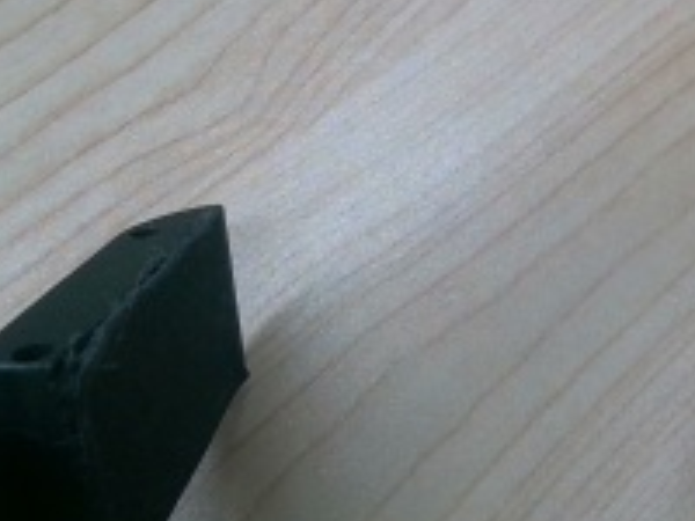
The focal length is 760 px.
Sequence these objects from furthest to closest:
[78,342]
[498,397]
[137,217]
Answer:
[137,217] → [498,397] → [78,342]

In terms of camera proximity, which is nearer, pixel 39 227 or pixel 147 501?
pixel 147 501

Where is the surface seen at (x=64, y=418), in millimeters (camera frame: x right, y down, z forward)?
(-22, 13, 66)

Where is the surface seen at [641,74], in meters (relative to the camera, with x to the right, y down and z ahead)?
(0.047, -0.030, 0.117)

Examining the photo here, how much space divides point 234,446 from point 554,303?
0.154ft

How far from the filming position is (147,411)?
76mm

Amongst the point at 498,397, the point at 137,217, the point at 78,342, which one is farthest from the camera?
the point at 137,217

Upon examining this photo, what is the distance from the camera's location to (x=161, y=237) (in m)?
0.087

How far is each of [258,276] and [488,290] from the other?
33 millimetres

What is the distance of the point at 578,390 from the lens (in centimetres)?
9.7

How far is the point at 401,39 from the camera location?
0.414ft

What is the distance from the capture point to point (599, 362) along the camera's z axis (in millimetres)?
99

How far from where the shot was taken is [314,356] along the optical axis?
10.6cm

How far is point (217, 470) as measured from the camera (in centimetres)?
10.1

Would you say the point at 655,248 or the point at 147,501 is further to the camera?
the point at 655,248

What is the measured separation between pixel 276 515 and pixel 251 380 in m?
0.018

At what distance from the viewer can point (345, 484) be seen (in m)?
0.097

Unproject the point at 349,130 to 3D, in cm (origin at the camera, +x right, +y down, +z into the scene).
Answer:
(0.1, -2.0, 12.0)

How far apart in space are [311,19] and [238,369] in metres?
0.062

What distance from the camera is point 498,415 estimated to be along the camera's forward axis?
98 millimetres

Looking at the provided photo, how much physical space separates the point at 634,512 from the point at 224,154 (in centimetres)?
7.9

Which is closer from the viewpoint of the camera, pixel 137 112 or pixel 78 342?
pixel 78 342
